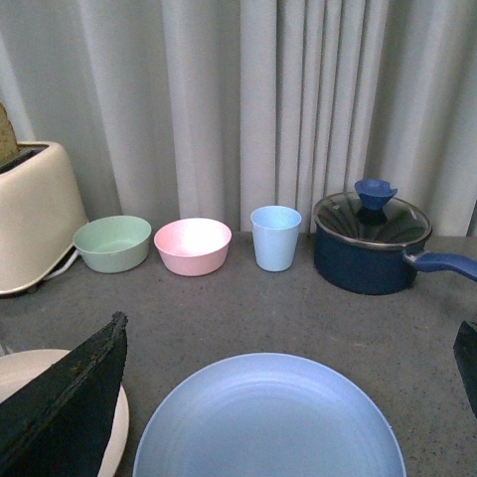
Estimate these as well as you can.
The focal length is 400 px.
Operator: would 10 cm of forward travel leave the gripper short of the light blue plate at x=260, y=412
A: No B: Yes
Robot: B
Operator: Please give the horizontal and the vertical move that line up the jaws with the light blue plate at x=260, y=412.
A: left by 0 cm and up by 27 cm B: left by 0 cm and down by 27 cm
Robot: B
